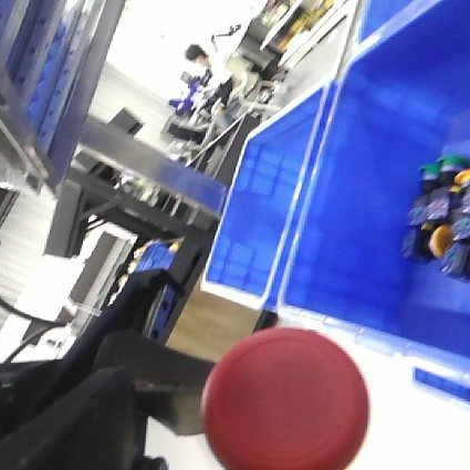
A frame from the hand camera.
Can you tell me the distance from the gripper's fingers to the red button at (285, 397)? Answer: 0.3 in.
